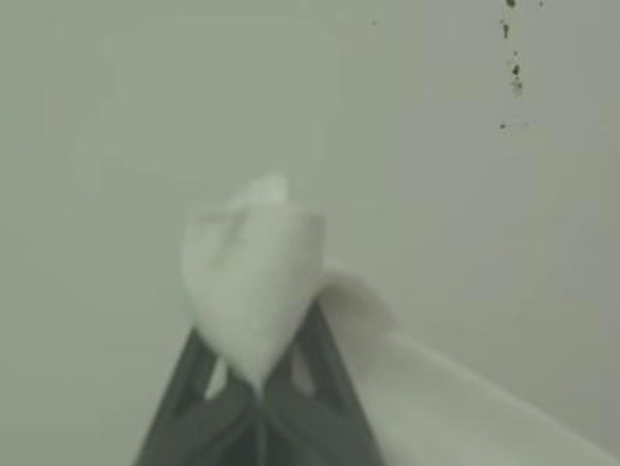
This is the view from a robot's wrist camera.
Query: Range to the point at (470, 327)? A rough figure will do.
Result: 314mm
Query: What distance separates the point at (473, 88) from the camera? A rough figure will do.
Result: 331mm
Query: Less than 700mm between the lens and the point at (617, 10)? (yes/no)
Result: Yes
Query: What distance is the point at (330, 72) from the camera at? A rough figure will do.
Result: 336mm
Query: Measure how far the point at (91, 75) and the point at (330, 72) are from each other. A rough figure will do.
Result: 105mm
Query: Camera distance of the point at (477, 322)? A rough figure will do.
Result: 314mm
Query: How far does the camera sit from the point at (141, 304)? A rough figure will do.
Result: 302mm
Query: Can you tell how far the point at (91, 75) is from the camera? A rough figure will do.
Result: 334mm
